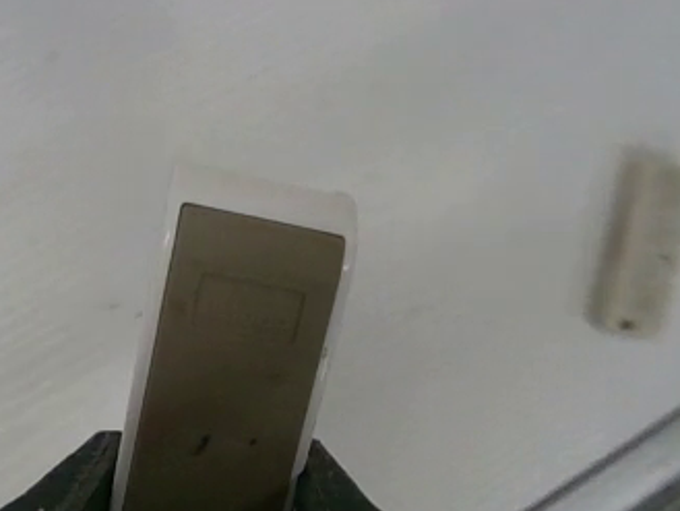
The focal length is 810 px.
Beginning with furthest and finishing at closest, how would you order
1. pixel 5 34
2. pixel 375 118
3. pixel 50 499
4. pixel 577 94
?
pixel 577 94
pixel 375 118
pixel 5 34
pixel 50 499

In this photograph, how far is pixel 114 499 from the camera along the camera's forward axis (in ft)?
0.363

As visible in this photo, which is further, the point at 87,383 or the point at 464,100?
the point at 464,100

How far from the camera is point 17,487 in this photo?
21.3 centimetres

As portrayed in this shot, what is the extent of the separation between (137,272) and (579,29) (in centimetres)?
15.4

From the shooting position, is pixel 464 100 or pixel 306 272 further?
pixel 464 100

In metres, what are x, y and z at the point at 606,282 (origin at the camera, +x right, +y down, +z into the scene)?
(0.084, 0.010, 0.272)

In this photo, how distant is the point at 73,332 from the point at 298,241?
0.129 m

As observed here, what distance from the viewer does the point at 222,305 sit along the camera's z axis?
109 mm

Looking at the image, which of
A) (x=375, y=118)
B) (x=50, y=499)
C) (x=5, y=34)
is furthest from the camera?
(x=375, y=118)

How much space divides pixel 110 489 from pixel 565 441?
190mm

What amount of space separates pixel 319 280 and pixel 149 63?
134 millimetres

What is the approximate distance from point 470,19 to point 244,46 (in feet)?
0.227

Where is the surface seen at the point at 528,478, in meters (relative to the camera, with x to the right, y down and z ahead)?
(0.062, 0.074, 0.268)

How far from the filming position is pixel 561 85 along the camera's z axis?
267 millimetres

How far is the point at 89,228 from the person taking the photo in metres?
0.219

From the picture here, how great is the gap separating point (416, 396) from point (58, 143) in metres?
0.130

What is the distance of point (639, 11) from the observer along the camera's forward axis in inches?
10.82

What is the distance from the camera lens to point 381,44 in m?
0.246

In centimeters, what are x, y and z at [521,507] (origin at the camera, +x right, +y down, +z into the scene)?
(6.0, 8.4, 26.8)

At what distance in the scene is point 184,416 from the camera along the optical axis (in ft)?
0.359

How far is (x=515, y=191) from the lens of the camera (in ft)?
0.862

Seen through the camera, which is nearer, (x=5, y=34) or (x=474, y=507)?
(x=5, y=34)
